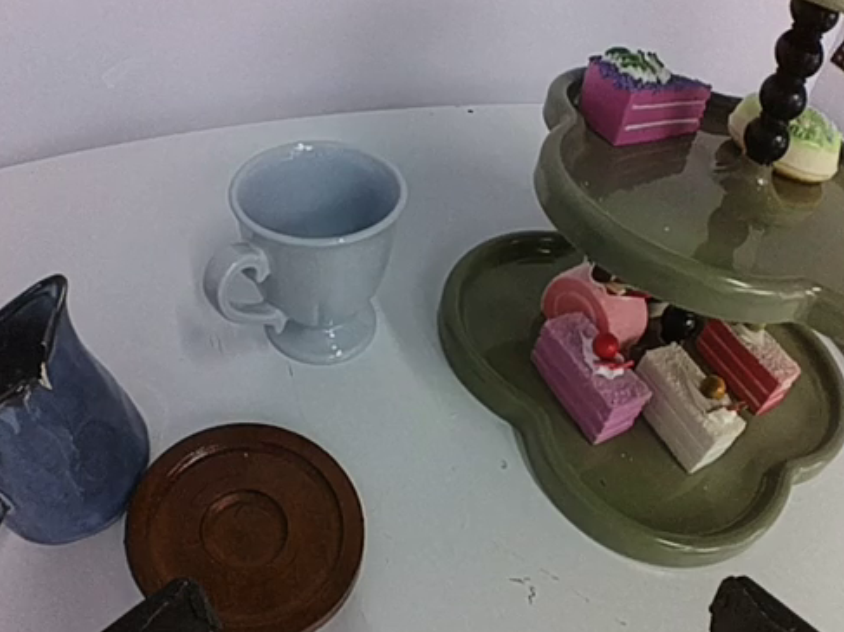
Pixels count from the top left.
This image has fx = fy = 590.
> Seen from the wrist camera, is moving the dark blue mug at (52, 437) toward the brown saucer at (245, 508) a move to the right or to the left?
right
> In camera depth, does carrying the dark blue mug at (52, 437) to the pale mug at (318, 205) take it farther from the lens or closer to the lens?
farther
> Where the pale mug at (318, 205) is the reference, is the dark blue mug at (52, 437) right or left of it in the photo?
left
> Judging by the image, which way, down or up, should the brown saucer at (245, 508) go to reach the pale mug at (318, 205)?
up
> Relative to where the pale mug at (318, 205) is in the frame, is the dark blue mug at (52, 437) up or down?
down
